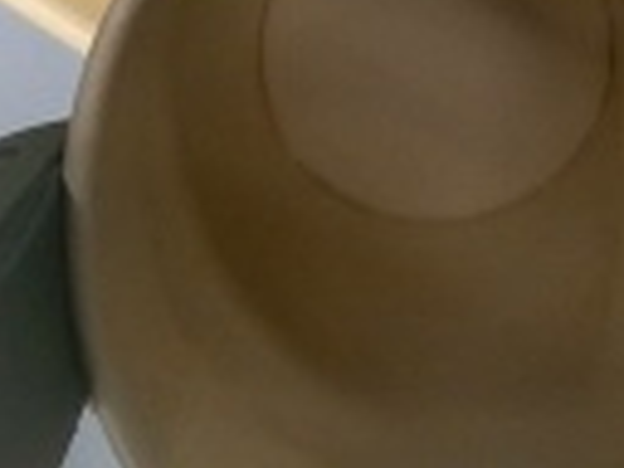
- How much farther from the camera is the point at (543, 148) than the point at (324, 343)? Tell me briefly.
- by 2.6 centimetres
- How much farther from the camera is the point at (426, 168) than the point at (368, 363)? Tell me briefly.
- by 2.8 centimetres
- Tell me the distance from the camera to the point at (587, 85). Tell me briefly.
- 16.8 centimetres, roughly.
